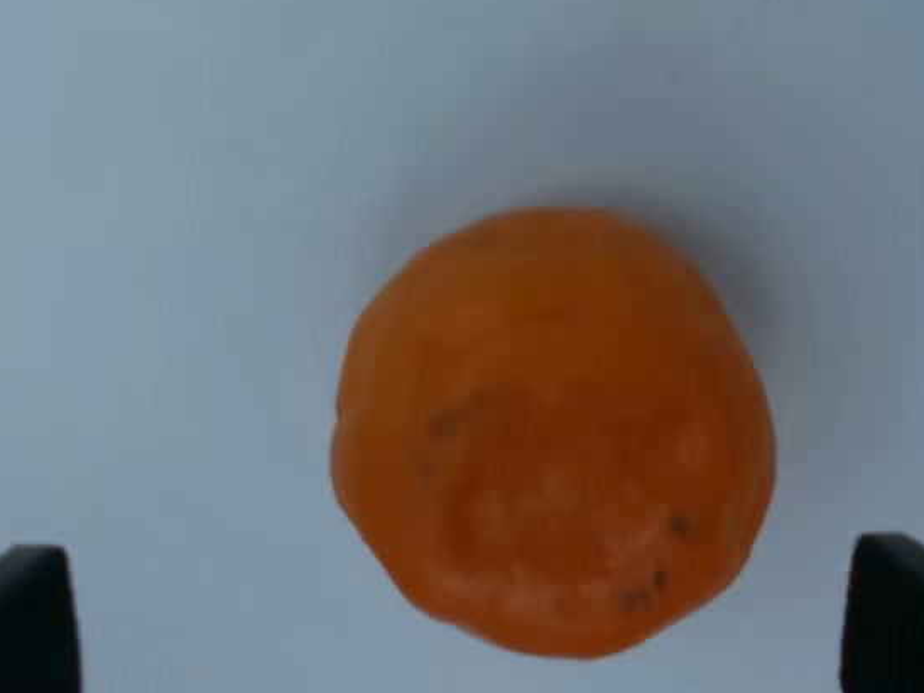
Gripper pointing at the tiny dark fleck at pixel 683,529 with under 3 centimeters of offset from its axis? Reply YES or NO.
NO.
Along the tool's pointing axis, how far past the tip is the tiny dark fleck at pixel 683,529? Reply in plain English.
The approach depth from the fingertips to the tiny dark fleck at pixel 683,529 is about 3.7 centimeters.
